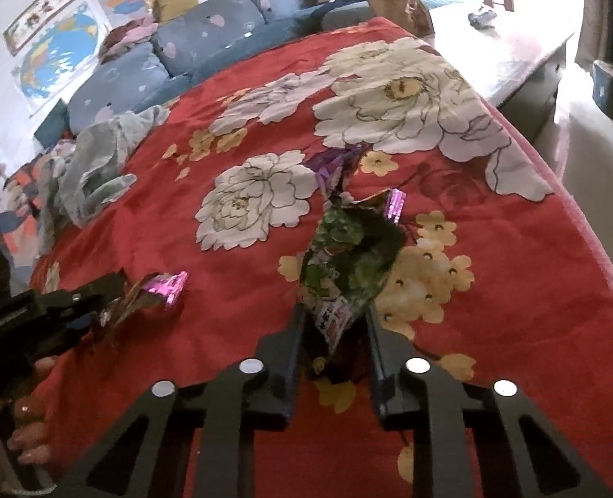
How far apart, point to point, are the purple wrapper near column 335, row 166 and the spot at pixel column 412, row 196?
Approx. 4.9 cm
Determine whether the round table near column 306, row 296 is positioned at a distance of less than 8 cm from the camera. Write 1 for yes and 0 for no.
This photo doesn't show any round table.
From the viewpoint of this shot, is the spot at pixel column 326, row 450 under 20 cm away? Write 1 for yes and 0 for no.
1
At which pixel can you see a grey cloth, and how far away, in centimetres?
column 96, row 166, 36.9 cm
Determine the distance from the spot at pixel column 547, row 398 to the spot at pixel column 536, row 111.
Approx. 98.3 cm
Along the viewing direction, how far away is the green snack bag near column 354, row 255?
Approx. 9.9 cm
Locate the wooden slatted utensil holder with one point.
I don't see the wooden slatted utensil holder anywhere in the frame.
